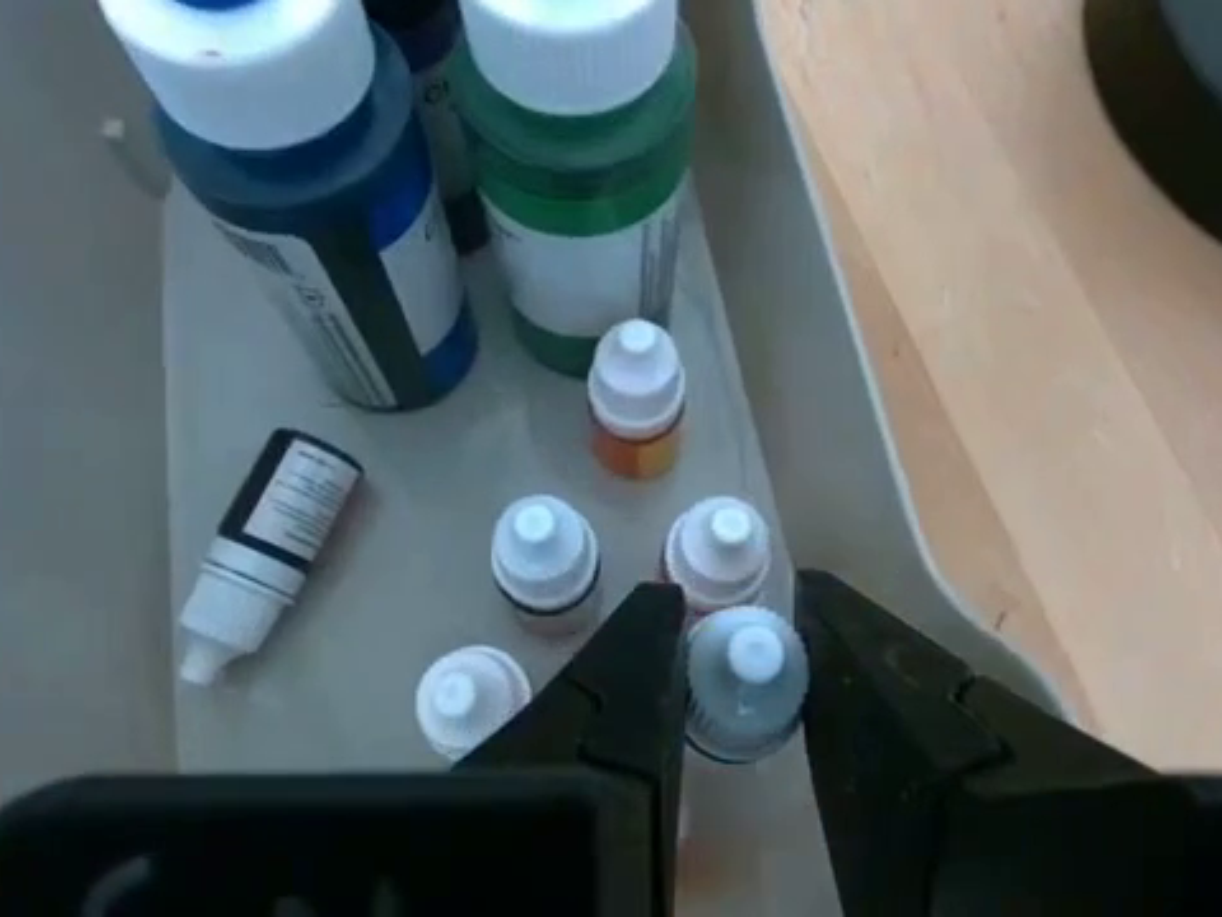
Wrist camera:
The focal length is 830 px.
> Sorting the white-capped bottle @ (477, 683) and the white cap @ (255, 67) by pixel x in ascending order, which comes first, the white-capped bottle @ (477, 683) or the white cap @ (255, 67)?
the white cap
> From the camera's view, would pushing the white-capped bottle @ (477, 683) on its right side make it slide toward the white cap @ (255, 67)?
yes
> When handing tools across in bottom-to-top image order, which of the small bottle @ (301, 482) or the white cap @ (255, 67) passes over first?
the small bottle
